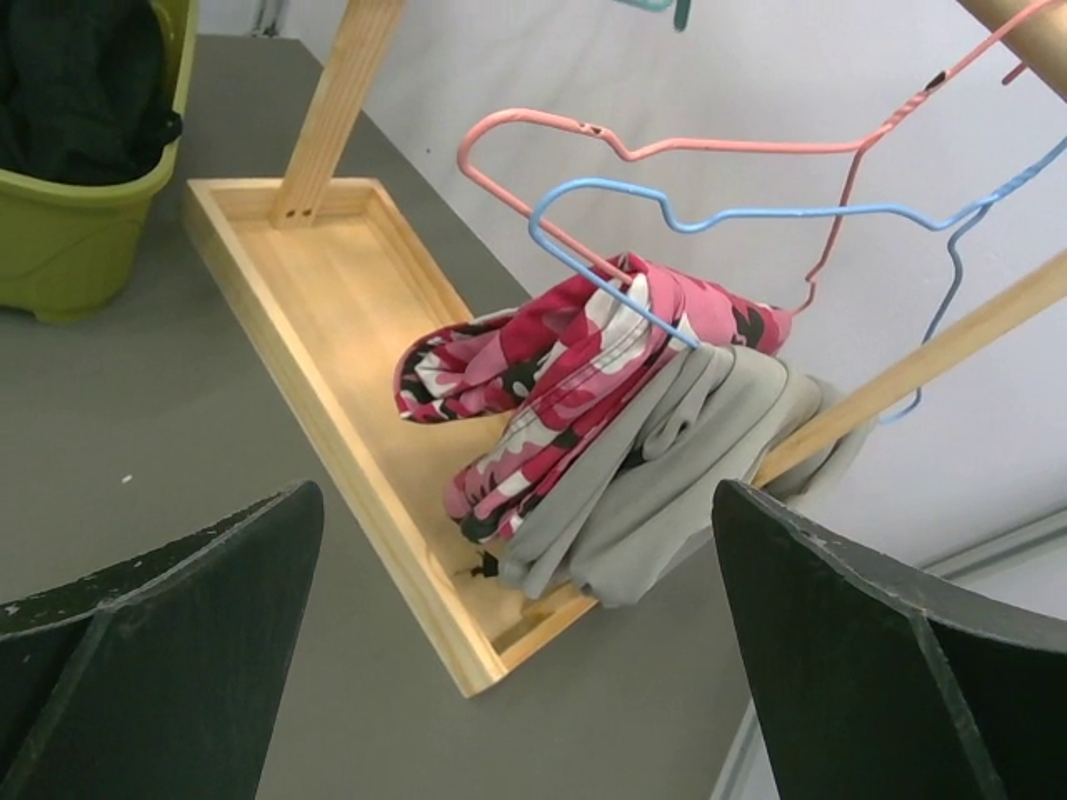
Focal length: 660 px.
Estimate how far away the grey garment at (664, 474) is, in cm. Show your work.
Physical span ≈ 20.6 cm
Endpoints: (569, 579), (772, 358)
Apparent span = √((772 − 569)² + (579 − 358)²) = 300 px
Depth = focal length × physical span / apparent span = 660 × 20.6 / 300 = 45.3 cm
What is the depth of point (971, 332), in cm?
33.8
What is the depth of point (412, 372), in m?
0.509
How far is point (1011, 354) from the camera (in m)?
0.656
